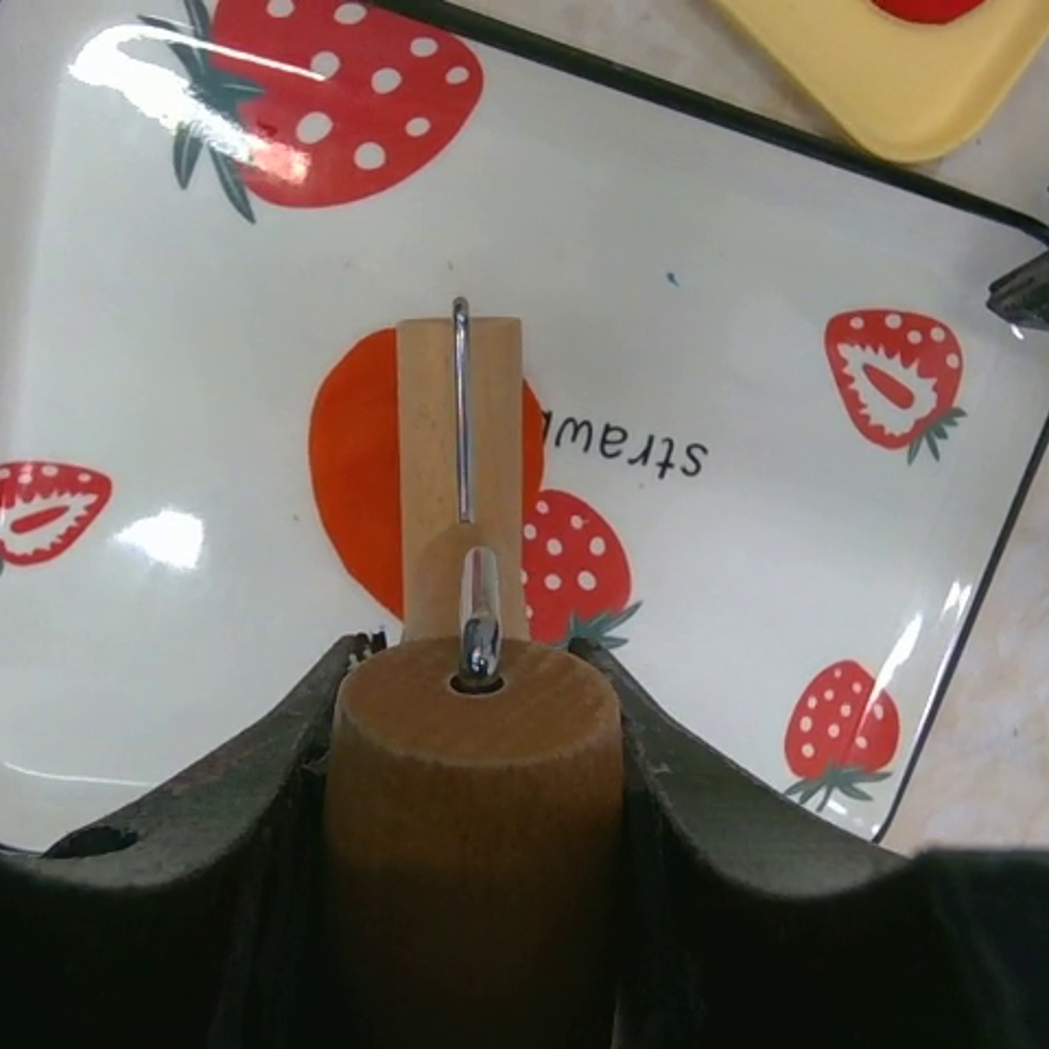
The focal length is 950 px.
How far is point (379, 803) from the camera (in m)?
0.090
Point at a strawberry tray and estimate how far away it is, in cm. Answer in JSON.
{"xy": [239, 175], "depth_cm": 25.5}
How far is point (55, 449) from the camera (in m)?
0.265
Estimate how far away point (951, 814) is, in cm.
40.6
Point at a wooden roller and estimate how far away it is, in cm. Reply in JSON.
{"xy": [470, 776], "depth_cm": 8.8}
